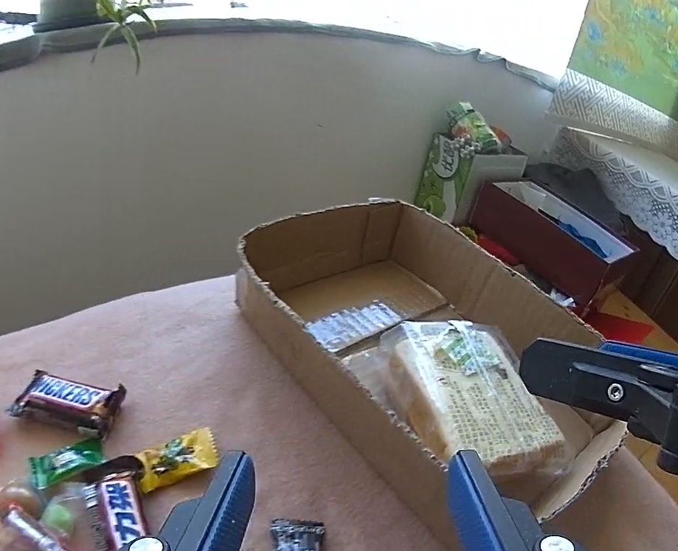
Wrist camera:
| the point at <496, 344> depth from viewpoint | 28.7 cm |
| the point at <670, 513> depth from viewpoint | 21.8 cm |
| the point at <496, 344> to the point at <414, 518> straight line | 12.9 cm |
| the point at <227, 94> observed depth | 64.6 cm |
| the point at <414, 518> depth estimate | 21.6 cm |
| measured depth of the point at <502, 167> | 88.7 cm |
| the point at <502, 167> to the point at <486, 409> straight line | 76.9 cm |
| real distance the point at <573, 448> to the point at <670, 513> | 9.5 cm |
